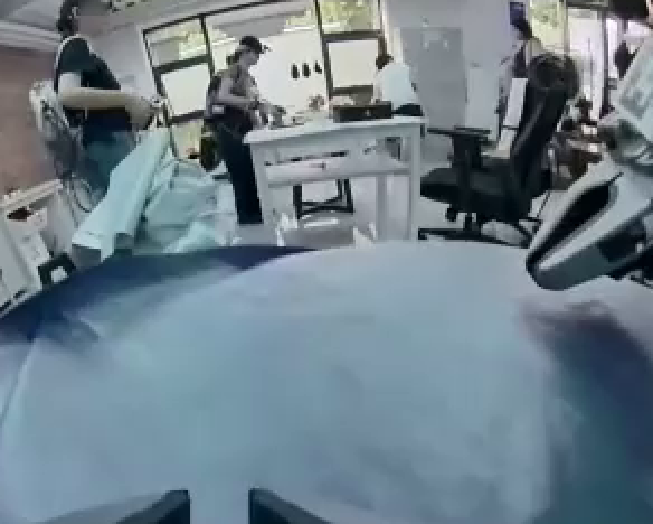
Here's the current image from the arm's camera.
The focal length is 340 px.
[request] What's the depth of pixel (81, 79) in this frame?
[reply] About 1080 mm.
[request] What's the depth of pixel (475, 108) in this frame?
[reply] About 5032 mm.
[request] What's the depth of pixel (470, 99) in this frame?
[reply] About 4986 mm.
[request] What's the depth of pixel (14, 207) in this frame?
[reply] About 2140 mm.
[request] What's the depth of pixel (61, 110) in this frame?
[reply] About 1070 mm.
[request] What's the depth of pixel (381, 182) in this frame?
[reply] About 2193 mm.
